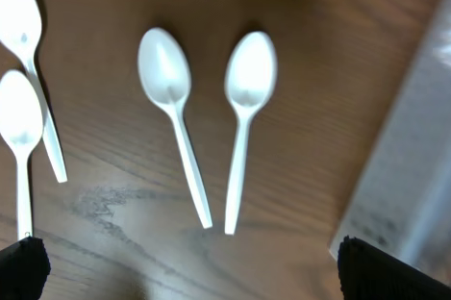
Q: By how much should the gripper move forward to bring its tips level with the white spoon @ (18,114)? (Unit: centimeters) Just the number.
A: 15.6
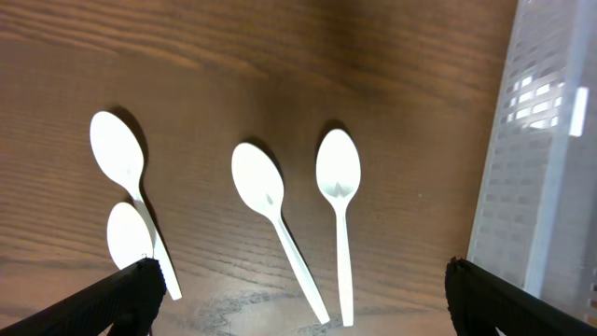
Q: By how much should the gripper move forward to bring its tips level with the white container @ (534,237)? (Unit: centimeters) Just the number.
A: 8.0
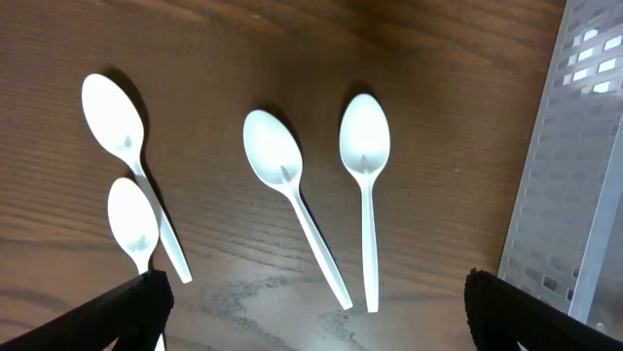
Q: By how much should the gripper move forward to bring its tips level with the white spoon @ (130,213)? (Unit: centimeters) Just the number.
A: 12.9
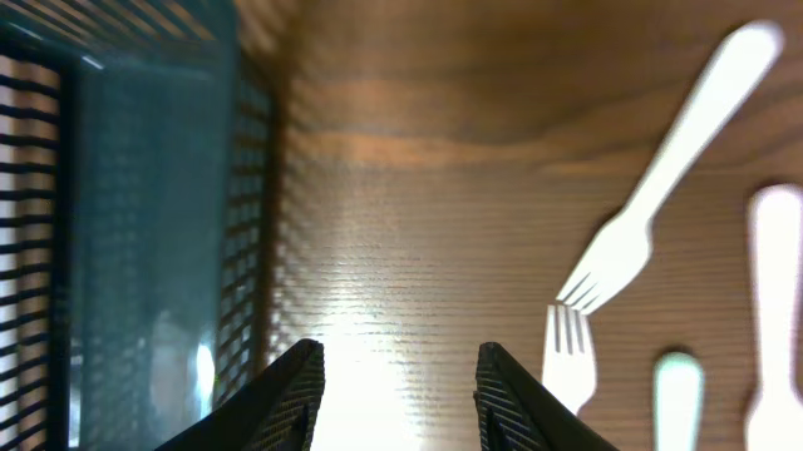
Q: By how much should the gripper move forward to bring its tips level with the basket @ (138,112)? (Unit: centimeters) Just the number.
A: 14.5
